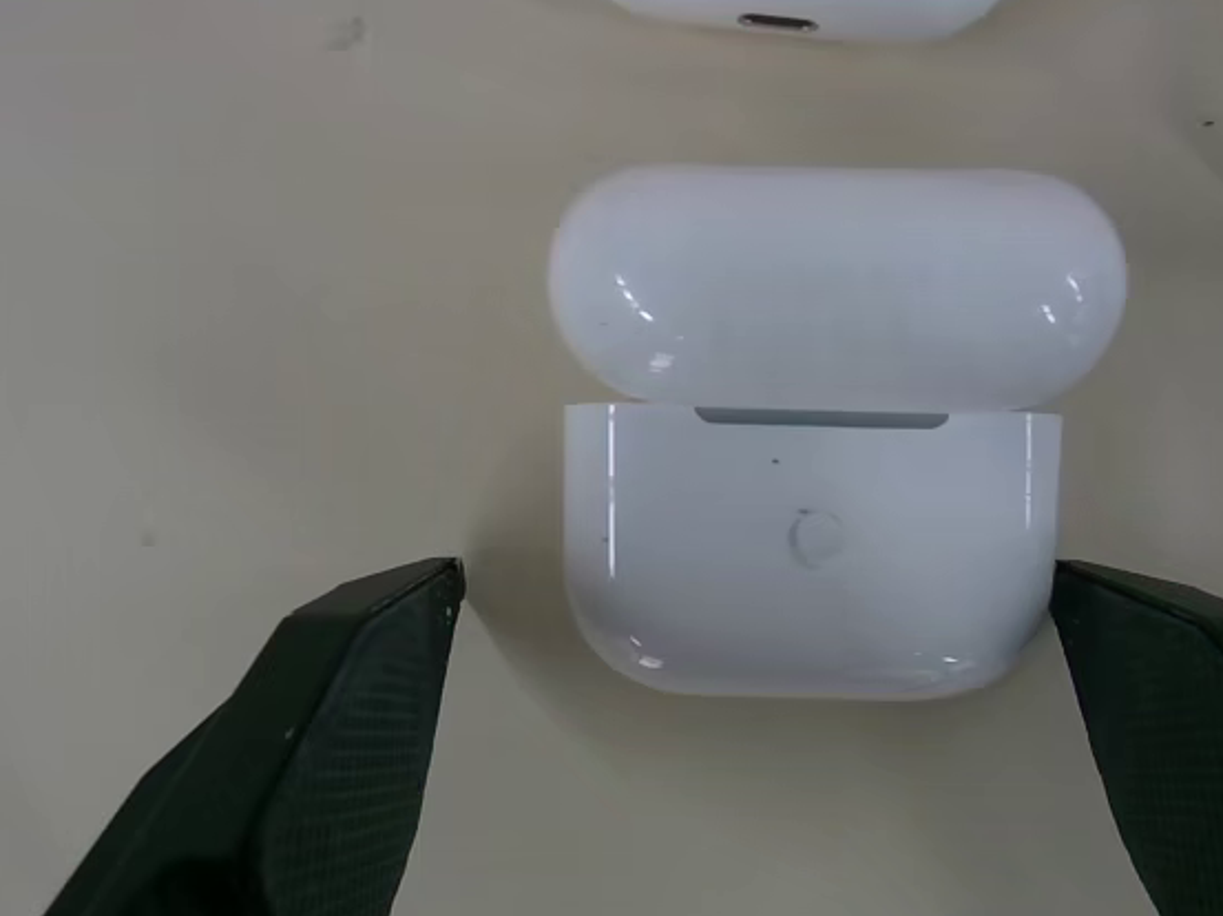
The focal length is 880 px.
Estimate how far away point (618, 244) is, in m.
0.069
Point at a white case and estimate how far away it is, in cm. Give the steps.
Pixel: (812, 545)
Edges: (831, 695), (839, 171)
Size in pixels = √((839 − 831)² + (695 − 171)²) = 524 px
Real size ≈ 5.0 cm
Distance = focal length × real size / size in pixels = 880 × 5.0 / 524 = 8.4 cm
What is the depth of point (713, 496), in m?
0.084
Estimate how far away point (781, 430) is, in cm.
8.3
